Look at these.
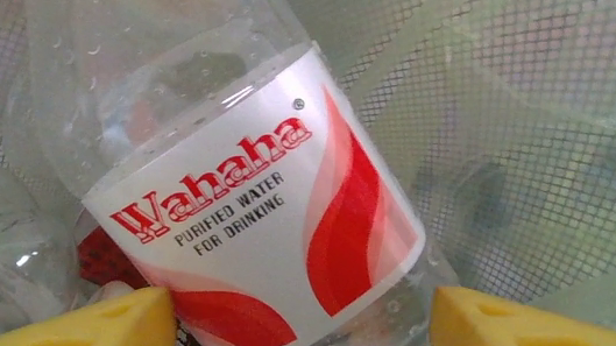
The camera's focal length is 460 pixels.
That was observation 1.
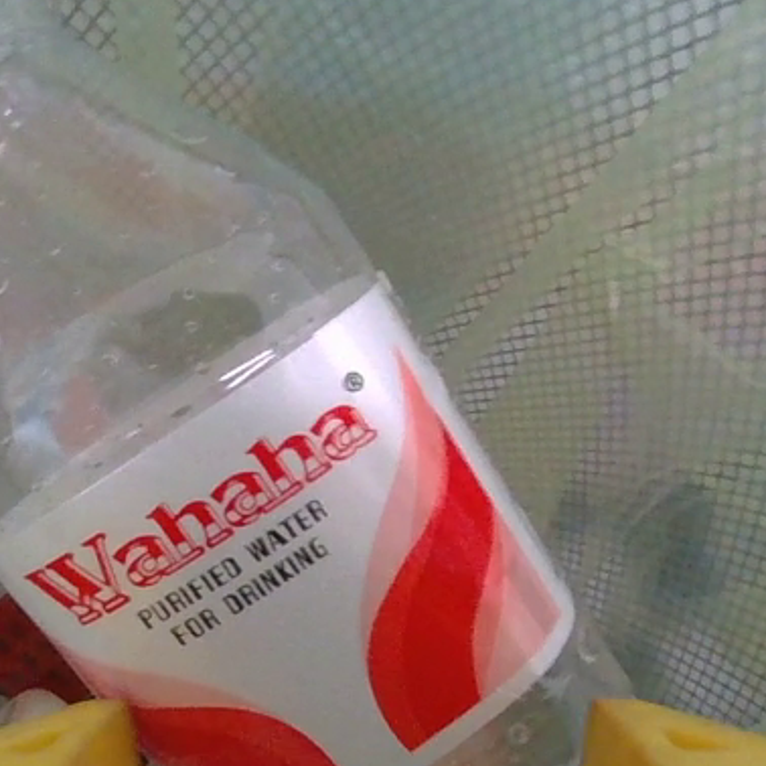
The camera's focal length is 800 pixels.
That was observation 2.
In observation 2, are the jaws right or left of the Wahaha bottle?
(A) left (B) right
(B)
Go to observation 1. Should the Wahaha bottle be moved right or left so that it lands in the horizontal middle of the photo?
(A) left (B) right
(B)
